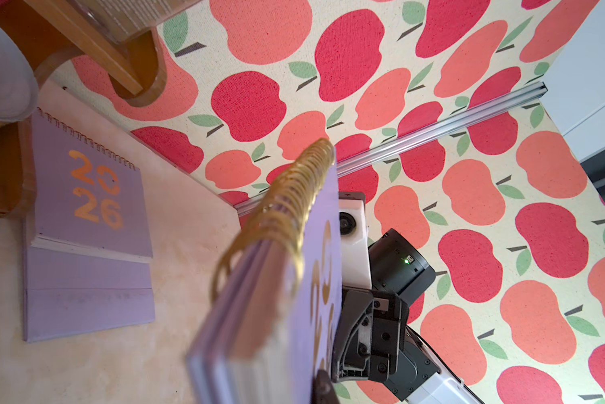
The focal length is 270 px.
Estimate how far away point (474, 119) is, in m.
0.796
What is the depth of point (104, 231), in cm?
31.3
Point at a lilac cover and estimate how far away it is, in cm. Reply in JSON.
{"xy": [85, 293], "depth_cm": 27.6}
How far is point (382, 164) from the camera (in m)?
0.851
